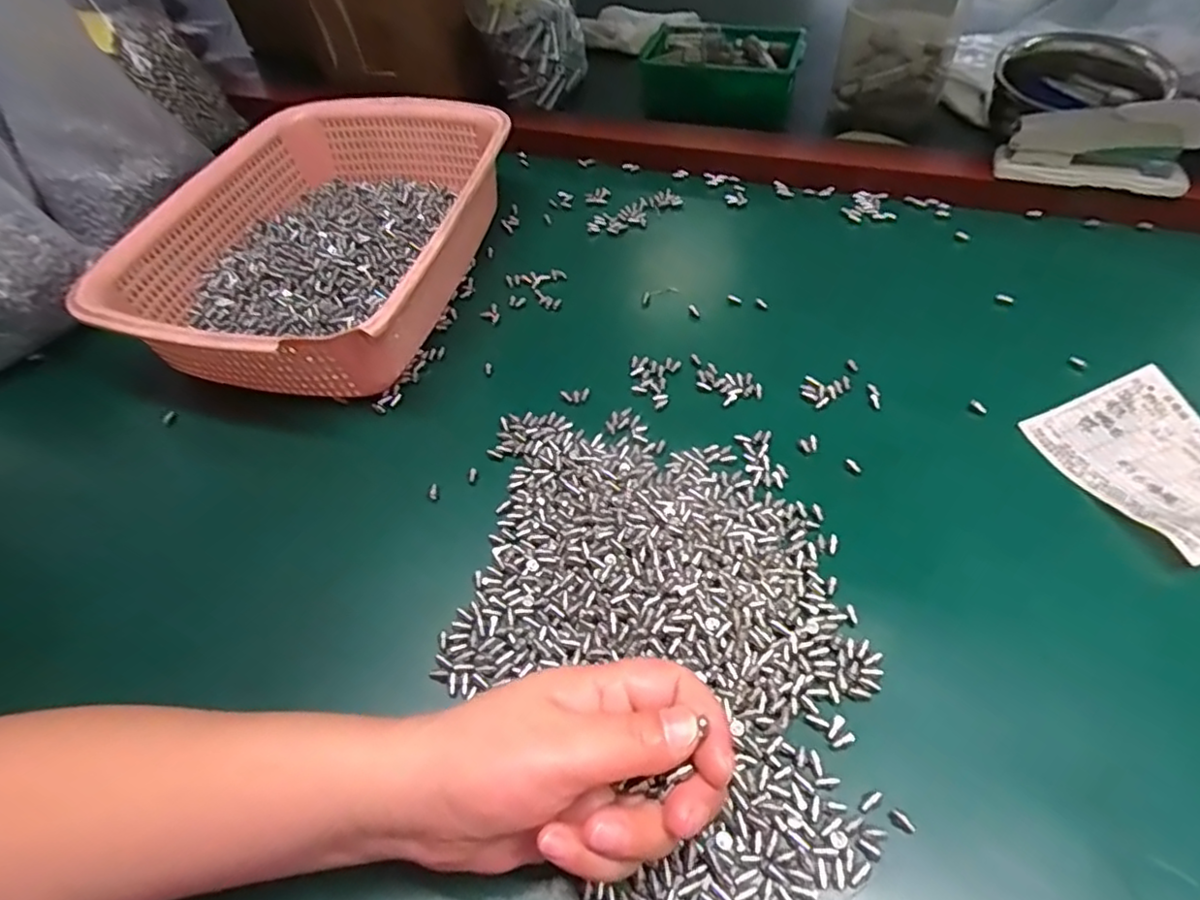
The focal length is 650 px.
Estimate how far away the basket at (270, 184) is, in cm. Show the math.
Edge pixels: (77, 281), (464, 278)
True span ≈ 29.3 cm
Span in the image = sqrt((464 - 77)^2 + (281 - 278)^2) = 387 px
Depth = focal length * true span / span in the image = 650 * 29.3 / 387 = 49.2 cm
